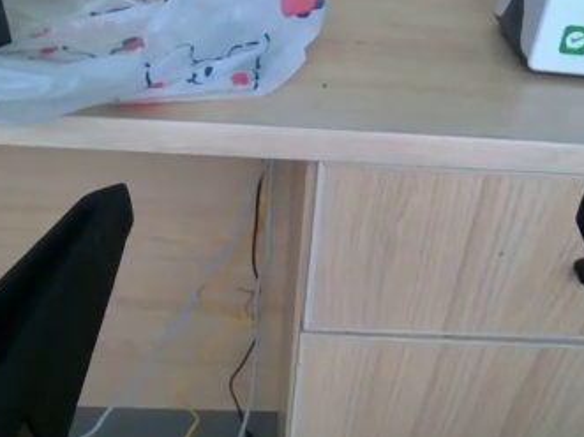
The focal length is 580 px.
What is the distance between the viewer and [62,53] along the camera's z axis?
13.46 inches

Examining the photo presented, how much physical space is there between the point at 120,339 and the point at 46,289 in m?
1.049

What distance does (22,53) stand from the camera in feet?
1.121

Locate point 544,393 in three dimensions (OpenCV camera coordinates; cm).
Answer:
(18.9, 13.2, 42.2)

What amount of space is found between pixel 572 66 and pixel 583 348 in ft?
0.629

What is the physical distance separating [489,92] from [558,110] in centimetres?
4.0

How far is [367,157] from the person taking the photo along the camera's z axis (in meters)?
0.294

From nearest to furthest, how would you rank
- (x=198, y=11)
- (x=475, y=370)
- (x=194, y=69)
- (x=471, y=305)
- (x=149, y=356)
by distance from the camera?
(x=194, y=69)
(x=198, y=11)
(x=471, y=305)
(x=475, y=370)
(x=149, y=356)

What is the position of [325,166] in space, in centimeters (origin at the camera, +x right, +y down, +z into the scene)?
(1.8, -2.7, 30.3)

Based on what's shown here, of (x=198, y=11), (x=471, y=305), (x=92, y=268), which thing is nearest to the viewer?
(x=92, y=268)

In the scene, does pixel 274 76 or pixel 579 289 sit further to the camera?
pixel 579 289

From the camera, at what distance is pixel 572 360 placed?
1.310ft

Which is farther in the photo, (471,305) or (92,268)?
(471,305)

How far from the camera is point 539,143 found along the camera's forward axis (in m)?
0.290

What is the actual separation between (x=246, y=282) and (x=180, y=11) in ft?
2.258

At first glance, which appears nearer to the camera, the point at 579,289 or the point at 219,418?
the point at 579,289

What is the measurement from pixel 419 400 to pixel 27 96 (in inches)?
13.38

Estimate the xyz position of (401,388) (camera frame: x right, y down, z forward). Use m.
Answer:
(0.081, 0.126, 0.421)

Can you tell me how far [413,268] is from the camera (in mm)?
349

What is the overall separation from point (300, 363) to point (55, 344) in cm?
32.9

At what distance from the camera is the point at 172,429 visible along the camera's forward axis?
115.4 centimetres

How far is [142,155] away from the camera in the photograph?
835 mm

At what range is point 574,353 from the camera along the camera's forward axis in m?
0.395
